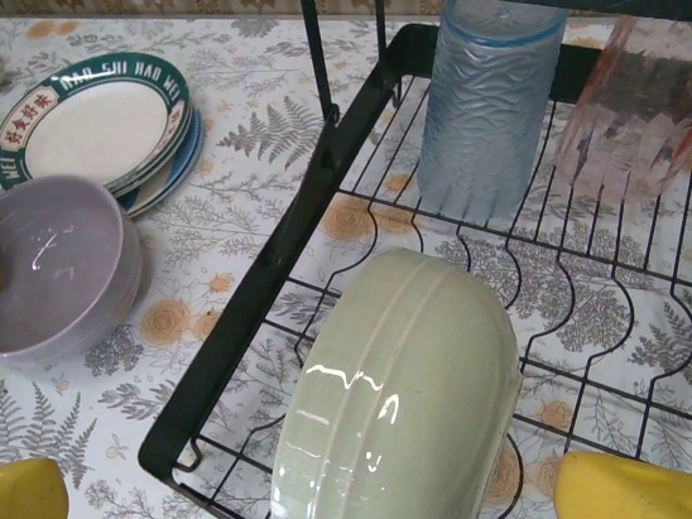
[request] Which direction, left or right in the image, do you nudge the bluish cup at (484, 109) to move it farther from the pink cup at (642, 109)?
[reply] left
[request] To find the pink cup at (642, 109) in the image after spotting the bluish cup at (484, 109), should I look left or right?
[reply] right
